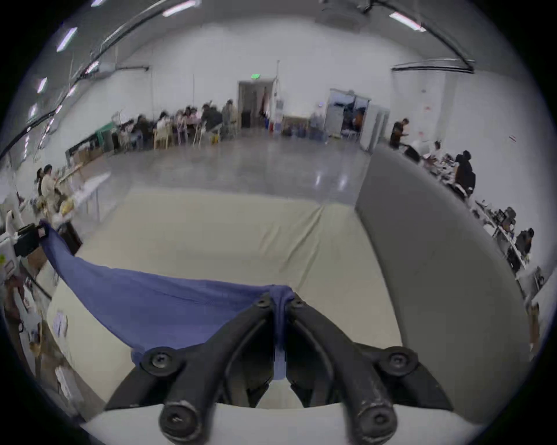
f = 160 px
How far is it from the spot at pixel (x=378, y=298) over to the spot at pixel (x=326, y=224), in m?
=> around 0.53m
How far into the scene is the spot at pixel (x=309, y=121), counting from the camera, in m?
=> around 5.17m
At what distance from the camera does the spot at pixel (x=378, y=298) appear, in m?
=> around 0.61m
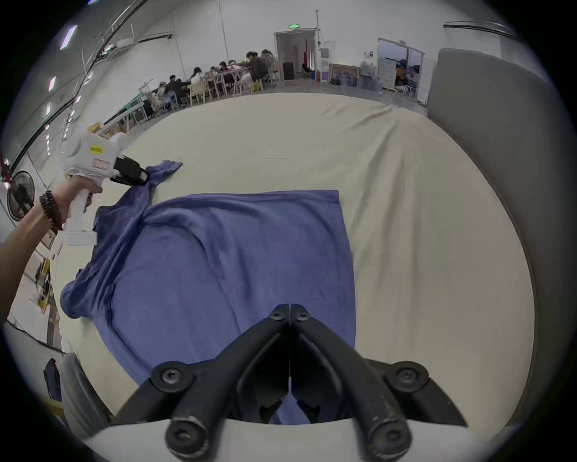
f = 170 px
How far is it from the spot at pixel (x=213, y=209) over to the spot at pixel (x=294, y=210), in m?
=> around 0.13m
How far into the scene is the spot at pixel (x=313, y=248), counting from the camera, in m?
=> around 0.21m
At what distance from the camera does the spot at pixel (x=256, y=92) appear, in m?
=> around 3.42m
